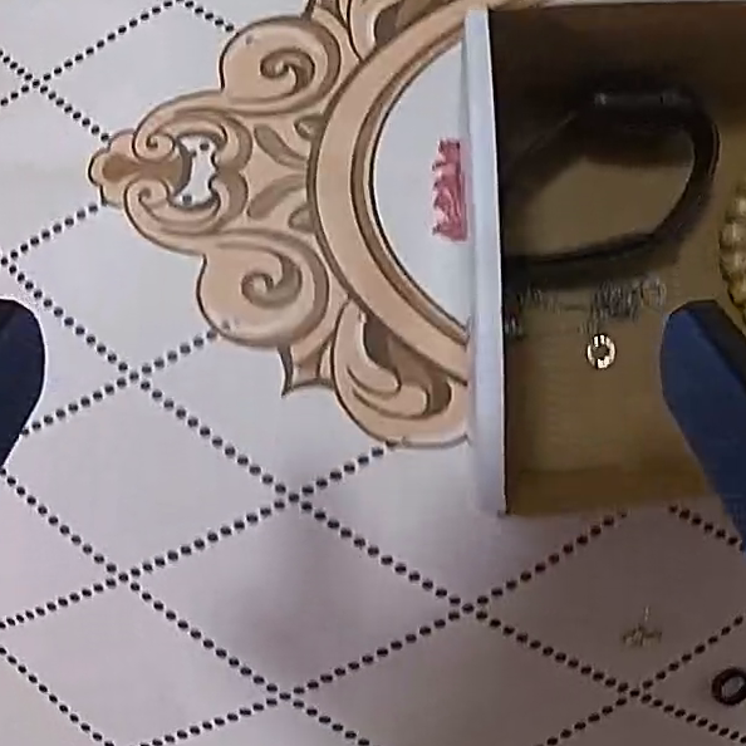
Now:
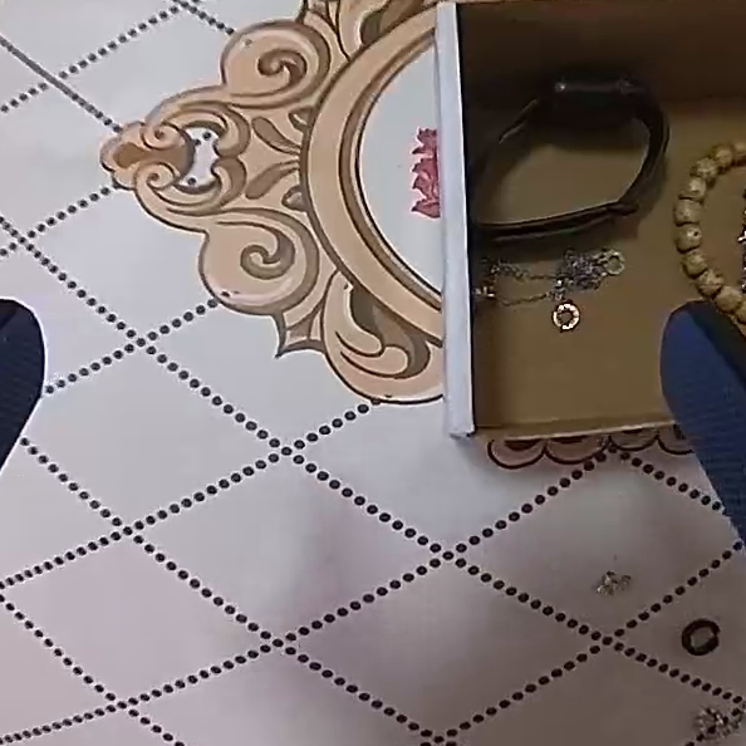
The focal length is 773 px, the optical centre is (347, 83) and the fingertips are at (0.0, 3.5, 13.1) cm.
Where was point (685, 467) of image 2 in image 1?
[722, 513]
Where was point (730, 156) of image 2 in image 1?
out of view
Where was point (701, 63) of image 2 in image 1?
out of view
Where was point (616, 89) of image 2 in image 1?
[661, 101]
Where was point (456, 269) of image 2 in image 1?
[487, 299]
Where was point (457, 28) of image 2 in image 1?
[489, 33]
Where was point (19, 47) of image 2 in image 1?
[1, 46]
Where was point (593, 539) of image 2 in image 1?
[622, 590]
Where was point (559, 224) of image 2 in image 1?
[599, 251]
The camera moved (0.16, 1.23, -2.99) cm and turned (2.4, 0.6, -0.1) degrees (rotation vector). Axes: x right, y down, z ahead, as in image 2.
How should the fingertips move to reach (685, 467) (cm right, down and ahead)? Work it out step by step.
Match in image 1: (722, 513)
Lens distortion: too large to triangulate
Estimated depth ≈ 21.5 cm
Right of the camera ≈ 11.2 cm
Down from the camera ≈ 12.7 cm
Offset = (right, down, depth) - fingertips = (11.2, 12.7, 21.5) - (0.0, 3.5, 13.1) = (11.2, 9.2, 8.4) cm
Between the fingers? no
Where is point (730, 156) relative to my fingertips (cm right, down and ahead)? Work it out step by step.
Match in image 1: out of view, so can't triangulate
Estimated depth ≈ 25.5 cm
Right of the camera ≈ 13.9 cm
Down from the camera ≈ 2.7 cm
Offset = (right, down, depth) - fingertips = (13.9, 2.7, 25.5) - (0.0, 3.5, 13.1) = (13.9, -0.8, 12.4) cm
Between the fingers? no
